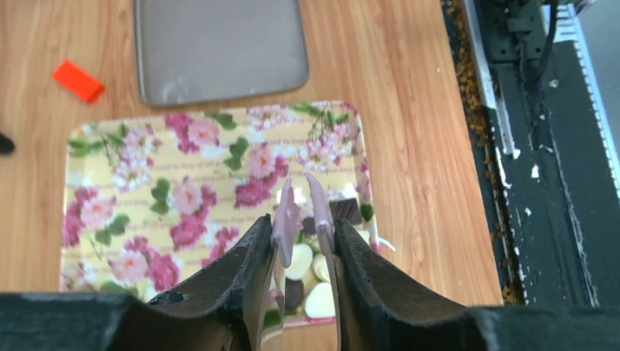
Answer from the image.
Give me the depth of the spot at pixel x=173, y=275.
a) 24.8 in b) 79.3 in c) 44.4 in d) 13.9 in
d)

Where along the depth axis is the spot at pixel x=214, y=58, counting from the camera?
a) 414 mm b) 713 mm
a)

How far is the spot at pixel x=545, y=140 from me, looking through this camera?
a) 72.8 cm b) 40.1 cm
b)

